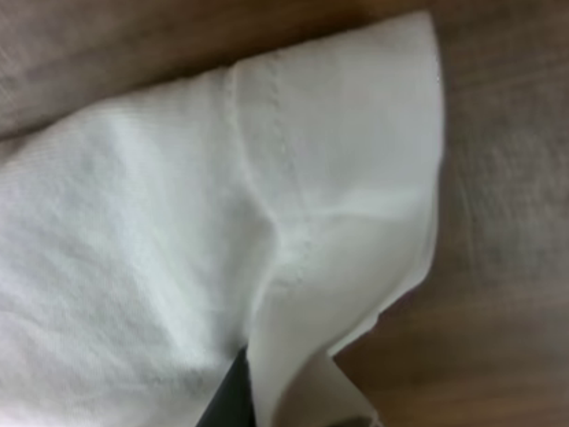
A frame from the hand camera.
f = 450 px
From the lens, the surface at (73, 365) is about 103 mm away.
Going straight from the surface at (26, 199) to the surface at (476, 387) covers 104 mm.
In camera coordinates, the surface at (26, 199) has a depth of 82 mm.
